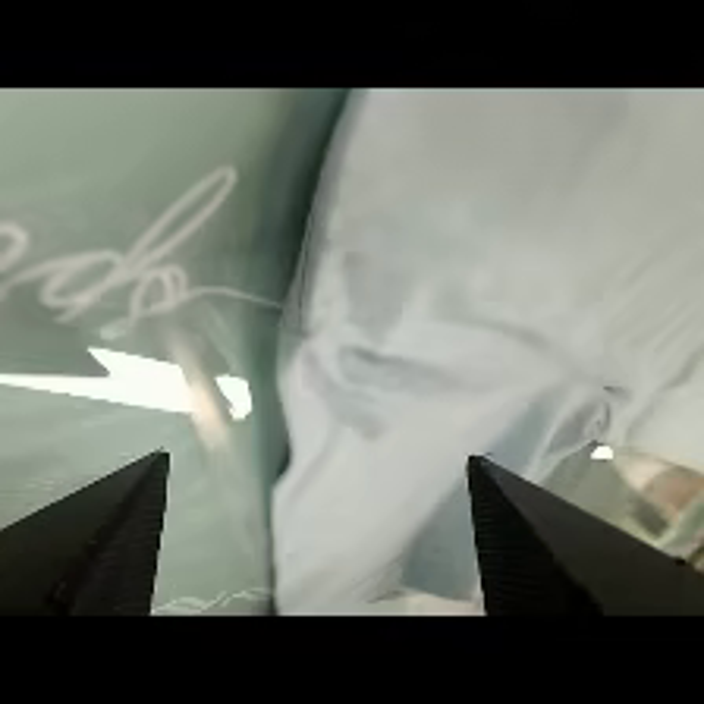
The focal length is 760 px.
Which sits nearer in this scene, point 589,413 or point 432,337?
point 432,337

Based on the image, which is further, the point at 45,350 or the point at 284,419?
the point at 284,419

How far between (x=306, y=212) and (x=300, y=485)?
0.350ft

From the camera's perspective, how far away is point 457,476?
32.5 cm

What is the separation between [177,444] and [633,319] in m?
0.22

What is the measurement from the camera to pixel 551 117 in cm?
21.2

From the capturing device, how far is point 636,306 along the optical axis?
32.5 centimetres

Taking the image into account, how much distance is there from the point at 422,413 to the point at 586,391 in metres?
0.12

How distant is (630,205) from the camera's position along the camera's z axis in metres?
0.27

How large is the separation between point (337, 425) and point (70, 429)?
91 millimetres

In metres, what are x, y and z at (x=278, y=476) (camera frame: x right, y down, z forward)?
(-0.016, 0.036, 0.246)

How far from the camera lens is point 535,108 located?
0.21 meters

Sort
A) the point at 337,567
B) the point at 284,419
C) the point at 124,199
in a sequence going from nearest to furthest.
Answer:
the point at 124,199 < the point at 284,419 < the point at 337,567

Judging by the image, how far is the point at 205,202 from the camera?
162 mm

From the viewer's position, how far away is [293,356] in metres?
0.21

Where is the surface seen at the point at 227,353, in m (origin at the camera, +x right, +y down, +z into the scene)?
(-0.026, -0.003, 0.194)

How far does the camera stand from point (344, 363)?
0.23 m

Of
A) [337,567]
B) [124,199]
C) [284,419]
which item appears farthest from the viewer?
[337,567]

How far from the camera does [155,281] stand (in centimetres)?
16.7

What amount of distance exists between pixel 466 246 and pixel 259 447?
0.285ft

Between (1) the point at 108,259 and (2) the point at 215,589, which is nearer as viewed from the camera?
(1) the point at 108,259

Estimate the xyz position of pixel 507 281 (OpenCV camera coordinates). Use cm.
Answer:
(6.0, -2.8, 25.1)

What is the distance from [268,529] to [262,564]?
0.062 feet
